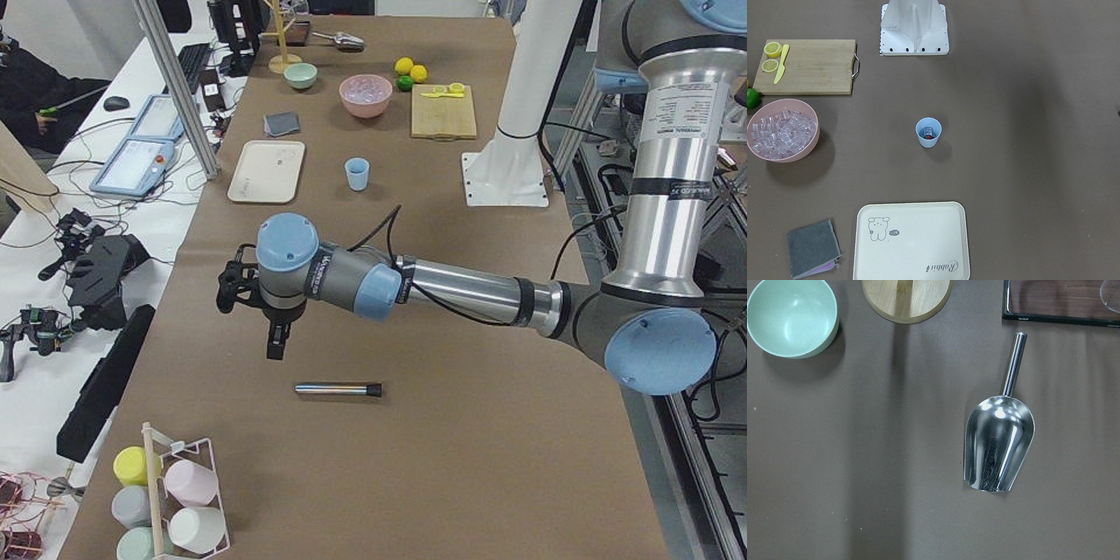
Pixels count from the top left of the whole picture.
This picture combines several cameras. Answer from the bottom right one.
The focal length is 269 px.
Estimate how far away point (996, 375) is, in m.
0.436
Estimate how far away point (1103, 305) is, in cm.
43.6
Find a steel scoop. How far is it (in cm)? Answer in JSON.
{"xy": [998, 449], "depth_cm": 39.9}
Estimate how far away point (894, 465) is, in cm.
42.4
